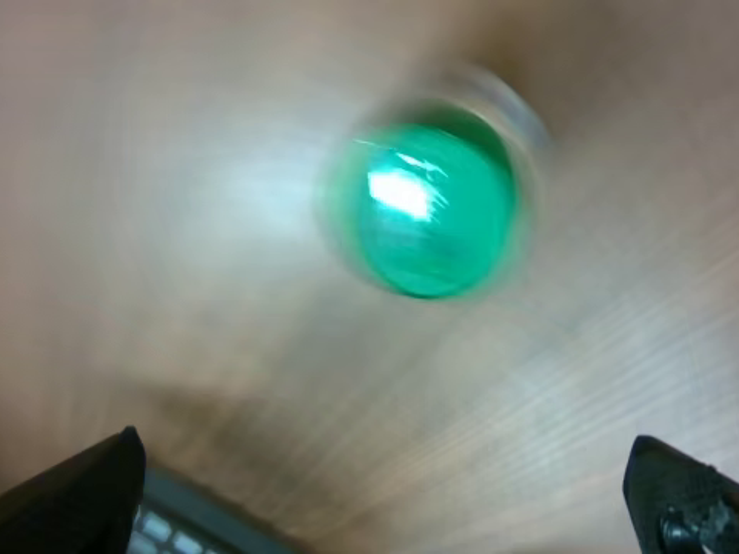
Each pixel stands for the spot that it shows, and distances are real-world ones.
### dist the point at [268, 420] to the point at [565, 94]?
33.3 centimetres

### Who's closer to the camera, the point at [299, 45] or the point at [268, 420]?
the point at [299, 45]

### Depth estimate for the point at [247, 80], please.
25.6 centimetres

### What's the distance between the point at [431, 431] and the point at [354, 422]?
6.1 centimetres

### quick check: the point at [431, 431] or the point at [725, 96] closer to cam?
the point at [725, 96]

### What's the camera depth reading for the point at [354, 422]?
38.0 centimetres

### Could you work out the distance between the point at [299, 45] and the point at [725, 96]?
18.3 centimetres

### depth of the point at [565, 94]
20.8 centimetres

